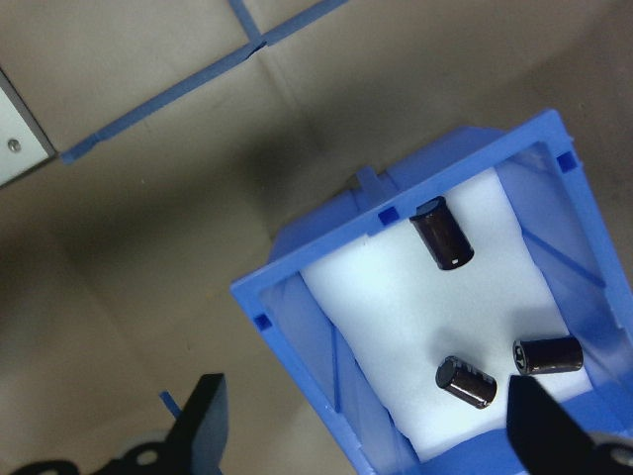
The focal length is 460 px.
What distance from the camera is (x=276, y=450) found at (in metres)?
0.40

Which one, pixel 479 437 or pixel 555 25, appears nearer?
pixel 555 25

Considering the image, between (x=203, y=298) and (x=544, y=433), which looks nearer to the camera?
(x=544, y=433)

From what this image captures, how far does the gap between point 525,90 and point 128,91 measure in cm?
27.6

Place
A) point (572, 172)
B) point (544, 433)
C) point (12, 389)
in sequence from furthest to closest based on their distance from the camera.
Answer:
point (12, 389) > point (572, 172) > point (544, 433)

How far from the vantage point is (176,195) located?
0.34 meters

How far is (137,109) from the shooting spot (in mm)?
319

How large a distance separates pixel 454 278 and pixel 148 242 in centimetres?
23.3

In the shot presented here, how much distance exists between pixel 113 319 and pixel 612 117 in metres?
0.41

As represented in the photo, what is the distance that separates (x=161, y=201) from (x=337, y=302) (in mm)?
152

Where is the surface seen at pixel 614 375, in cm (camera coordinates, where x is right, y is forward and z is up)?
(19.9, 30.8, -9.3)

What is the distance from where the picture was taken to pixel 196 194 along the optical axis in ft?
1.11

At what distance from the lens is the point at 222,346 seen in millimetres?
374

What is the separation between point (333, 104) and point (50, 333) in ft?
0.94

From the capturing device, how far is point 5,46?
1.004 ft

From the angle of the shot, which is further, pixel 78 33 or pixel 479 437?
pixel 479 437

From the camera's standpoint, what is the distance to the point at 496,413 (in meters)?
0.38

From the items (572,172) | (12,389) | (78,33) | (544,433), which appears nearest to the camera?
(544,433)

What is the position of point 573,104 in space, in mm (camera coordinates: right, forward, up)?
(178, 323, 94)

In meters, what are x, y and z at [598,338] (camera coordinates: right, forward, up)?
(0.182, 0.299, -0.066)

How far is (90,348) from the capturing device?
373mm

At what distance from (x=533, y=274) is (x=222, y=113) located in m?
0.26

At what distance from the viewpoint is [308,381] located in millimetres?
249
